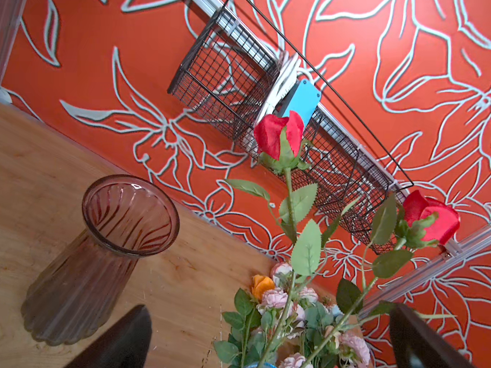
Please find the distance between the red rose near [420, 206] and the gripper's fingertips.
Answer: 0.242 m
